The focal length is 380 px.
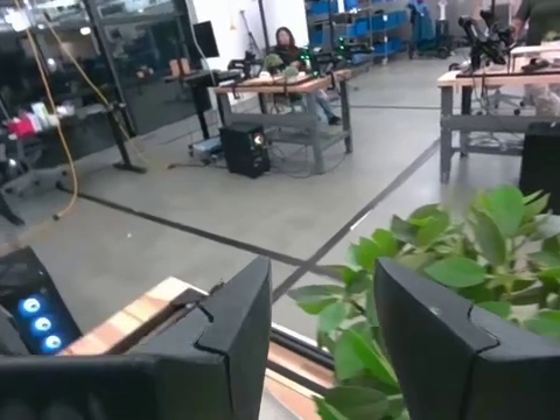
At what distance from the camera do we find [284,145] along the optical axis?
4076 millimetres

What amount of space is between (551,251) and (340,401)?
0.170 metres

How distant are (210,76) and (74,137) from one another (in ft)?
5.873

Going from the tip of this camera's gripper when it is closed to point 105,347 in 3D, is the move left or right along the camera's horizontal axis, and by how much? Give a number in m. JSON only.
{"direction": "left", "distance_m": 0.371}

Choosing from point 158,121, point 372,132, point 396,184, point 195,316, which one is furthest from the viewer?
point 158,121

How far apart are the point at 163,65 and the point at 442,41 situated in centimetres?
421.5

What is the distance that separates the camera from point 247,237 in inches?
110.70

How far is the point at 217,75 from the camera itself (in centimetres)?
402.4

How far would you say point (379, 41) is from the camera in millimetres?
5991

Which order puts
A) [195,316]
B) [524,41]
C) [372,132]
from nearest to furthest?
[195,316] < [524,41] < [372,132]

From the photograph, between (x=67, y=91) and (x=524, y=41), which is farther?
(x=67, y=91)

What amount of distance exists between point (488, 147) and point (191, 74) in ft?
9.948

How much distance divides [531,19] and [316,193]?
6.455 ft

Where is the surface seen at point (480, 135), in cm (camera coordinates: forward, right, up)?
(318.3, 173.0, 64.1)

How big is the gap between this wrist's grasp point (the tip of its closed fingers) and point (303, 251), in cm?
244.3

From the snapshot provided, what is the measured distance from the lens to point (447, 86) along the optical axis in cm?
269.1

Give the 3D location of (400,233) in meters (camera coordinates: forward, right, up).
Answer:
(0.279, 0.090, -0.018)

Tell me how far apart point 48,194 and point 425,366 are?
5.064 meters

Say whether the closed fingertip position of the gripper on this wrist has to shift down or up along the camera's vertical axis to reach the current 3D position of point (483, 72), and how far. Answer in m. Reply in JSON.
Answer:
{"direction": "up", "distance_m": 0.970}

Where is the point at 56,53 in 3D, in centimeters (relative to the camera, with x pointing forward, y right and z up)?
(433.5, -252.0, 177.5)

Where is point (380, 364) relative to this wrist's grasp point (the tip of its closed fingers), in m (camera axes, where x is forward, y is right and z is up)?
(0.087, 0.038, -0.063)

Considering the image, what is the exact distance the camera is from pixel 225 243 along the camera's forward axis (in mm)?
2799

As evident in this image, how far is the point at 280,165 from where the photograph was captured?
3.995m

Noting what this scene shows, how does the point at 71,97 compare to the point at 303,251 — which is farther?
the point at 71,97

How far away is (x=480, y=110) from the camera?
2.954 metres

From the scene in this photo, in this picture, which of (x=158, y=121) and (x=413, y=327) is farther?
(x=158, y=121)

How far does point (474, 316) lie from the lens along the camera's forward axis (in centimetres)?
6.9
